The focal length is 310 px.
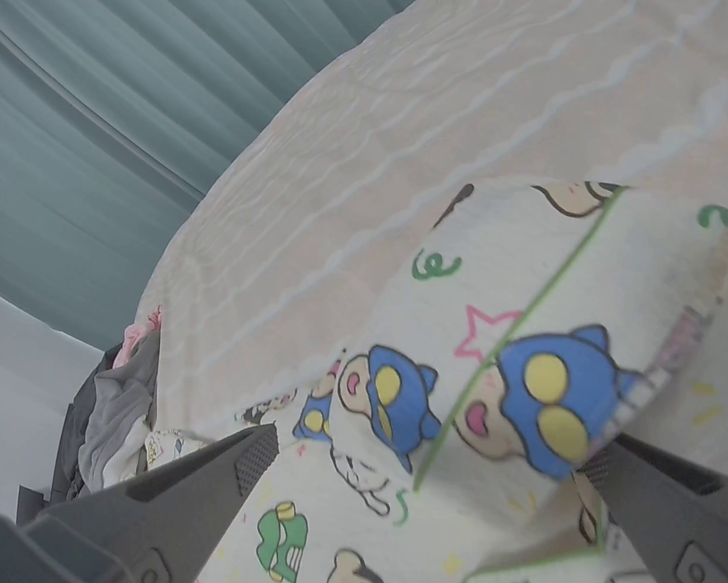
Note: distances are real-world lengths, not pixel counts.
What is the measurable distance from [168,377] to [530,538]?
493 mm

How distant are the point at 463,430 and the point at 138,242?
6.144ft

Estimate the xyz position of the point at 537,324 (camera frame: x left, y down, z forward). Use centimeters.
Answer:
(-5.0, 1.0, 8.0)

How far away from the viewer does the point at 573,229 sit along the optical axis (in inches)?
3.10

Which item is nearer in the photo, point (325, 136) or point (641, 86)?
point (641, 86)

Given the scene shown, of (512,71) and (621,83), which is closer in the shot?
(621,83)

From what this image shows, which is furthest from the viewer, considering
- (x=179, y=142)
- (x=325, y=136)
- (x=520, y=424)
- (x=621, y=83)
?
(x=179, y=142)

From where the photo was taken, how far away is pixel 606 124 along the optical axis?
0.125 m

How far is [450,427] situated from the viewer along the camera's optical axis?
92mm

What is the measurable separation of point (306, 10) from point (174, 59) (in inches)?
21.91

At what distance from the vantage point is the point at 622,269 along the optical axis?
0.064 metres

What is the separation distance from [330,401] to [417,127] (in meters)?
0.242

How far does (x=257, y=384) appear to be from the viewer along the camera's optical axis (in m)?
0.235

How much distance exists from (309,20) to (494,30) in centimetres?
106.0

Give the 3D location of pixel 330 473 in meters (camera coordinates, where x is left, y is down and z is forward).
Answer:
(0.017, 0.083, 0.131)

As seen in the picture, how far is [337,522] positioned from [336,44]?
1.412 m

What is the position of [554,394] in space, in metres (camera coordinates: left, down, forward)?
(-0.050, 0.029, 0.070)

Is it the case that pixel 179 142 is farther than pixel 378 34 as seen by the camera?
Yes

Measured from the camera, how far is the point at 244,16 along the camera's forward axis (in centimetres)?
88.6

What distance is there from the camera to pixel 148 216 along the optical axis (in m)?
1.377

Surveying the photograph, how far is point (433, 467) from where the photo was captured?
0.095m

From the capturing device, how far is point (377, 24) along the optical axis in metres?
0.981

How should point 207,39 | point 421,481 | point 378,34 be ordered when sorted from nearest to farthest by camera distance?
point 421,481
point 378,34
point 207,39
